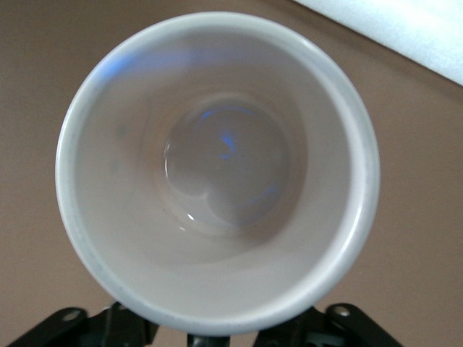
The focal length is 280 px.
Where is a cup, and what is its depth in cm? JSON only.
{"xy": [218, 162], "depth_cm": 16.6}
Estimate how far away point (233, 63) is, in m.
0.108
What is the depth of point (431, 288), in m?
0.172
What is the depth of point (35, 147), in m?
0.167
